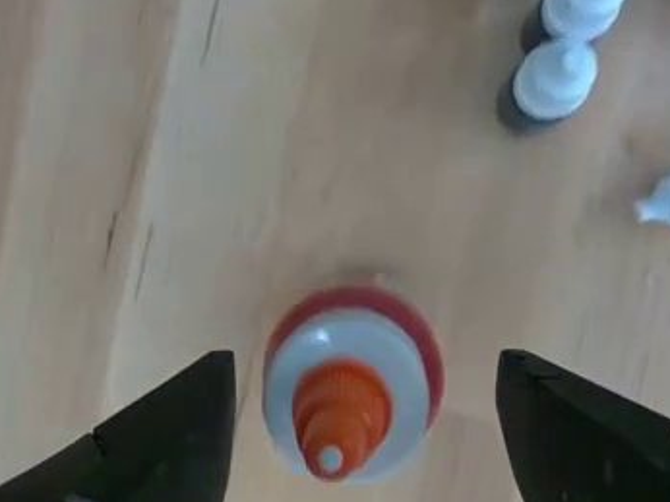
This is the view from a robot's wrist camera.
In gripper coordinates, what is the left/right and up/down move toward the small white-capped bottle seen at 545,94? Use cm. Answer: 4.3 centimeters right / 4.4 centimeters up
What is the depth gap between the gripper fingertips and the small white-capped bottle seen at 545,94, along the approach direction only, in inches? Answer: About 2.4 inches
